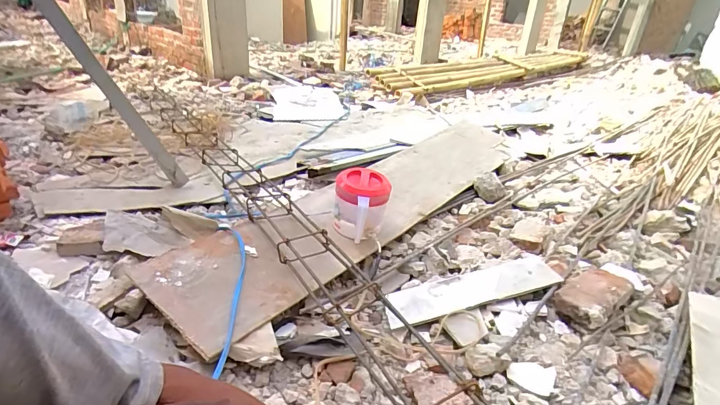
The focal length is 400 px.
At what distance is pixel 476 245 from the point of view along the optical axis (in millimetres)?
1122

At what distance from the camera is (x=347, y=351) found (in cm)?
75.6

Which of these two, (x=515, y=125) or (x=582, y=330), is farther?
(x=515, y=125)

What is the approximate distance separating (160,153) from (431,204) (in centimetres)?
80.3

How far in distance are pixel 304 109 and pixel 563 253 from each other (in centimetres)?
154.1

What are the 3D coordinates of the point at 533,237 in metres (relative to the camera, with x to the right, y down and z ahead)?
(0.477, 0.095, 1.109)

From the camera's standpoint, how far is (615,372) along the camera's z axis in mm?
768

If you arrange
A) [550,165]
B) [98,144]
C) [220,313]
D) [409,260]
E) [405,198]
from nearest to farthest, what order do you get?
[220,313], [409,260], [405,198], [98,144], [550,165]

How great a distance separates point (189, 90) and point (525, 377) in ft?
7.299

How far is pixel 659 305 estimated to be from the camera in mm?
920

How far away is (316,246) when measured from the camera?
914 mm

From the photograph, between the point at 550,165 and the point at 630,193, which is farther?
the point at 550,165

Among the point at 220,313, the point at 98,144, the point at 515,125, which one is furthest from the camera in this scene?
the point at 515,125

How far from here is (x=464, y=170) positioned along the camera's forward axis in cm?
139.8

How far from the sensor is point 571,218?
1.264 meters

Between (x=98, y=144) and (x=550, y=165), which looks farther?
(x=550, y=165)

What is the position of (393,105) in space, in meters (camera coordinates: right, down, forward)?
(0.189, -0.544, 2.268)

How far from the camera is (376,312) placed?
2.950ft

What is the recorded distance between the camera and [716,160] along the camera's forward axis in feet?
5.874

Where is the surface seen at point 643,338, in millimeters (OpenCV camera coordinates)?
(603, 290, 858)

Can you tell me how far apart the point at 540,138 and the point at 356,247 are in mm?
1497

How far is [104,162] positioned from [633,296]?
161.2cm

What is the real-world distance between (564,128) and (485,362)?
1909 millimetres
